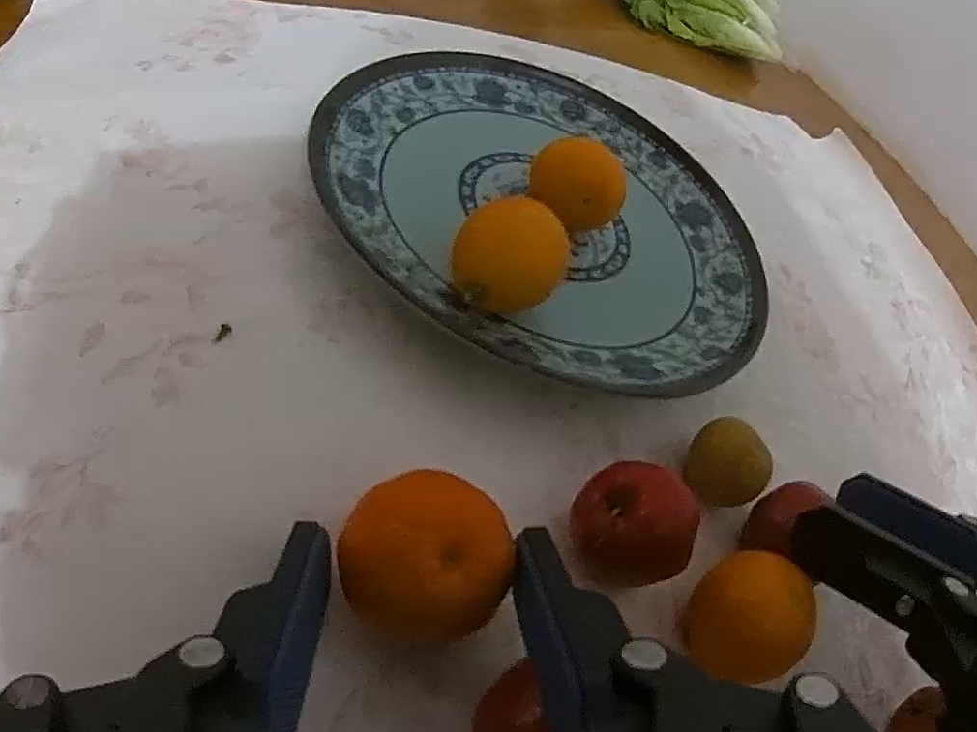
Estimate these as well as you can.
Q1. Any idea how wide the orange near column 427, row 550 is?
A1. Around 1.3 inches

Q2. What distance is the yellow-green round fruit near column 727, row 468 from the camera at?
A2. Around 5.8 inches

